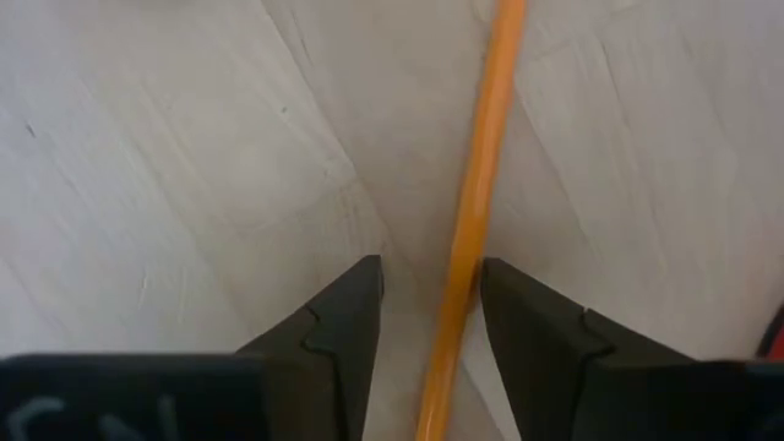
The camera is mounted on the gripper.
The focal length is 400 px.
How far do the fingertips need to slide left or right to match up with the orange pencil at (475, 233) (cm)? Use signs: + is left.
-1.1
